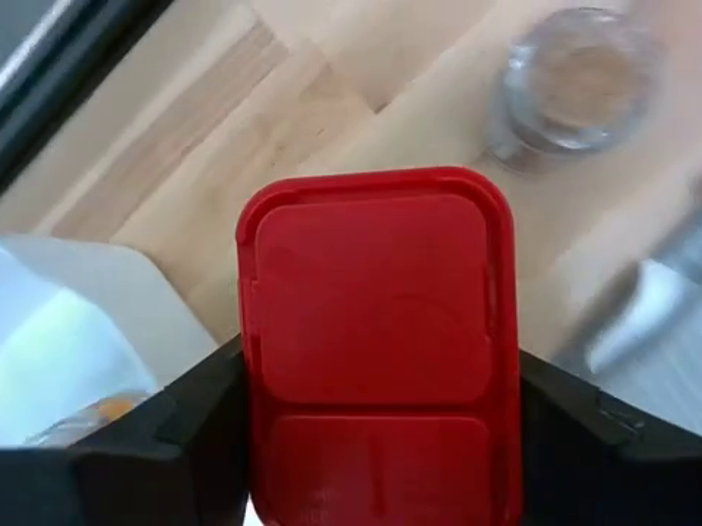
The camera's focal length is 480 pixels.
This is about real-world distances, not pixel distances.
d(pixel 126,260, pixel 366,393) - 147mm
which farther pixel 47,347 vs pixel 68,456 - Pixel 47,347
depth of pixel 272,504 - 81mm
